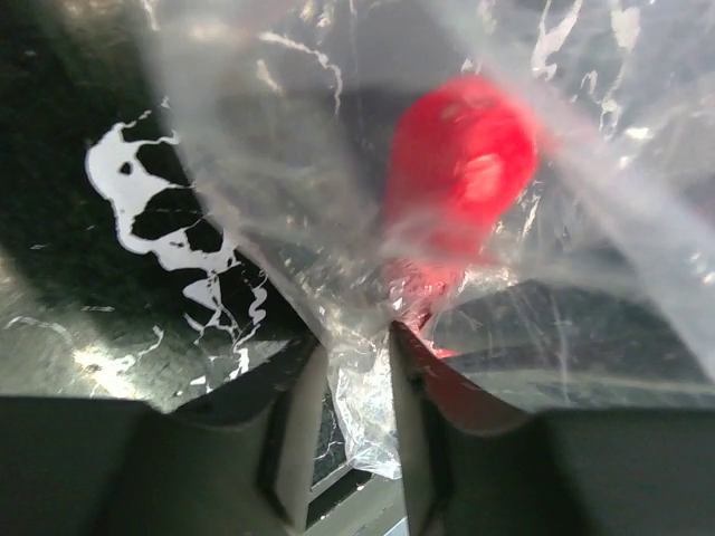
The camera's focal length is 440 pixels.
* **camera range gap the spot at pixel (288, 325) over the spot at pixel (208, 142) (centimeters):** 5
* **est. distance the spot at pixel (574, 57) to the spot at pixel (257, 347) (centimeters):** 15
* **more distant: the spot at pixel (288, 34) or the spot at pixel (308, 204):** spot at pixel (308, 204)
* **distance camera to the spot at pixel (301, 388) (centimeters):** 9
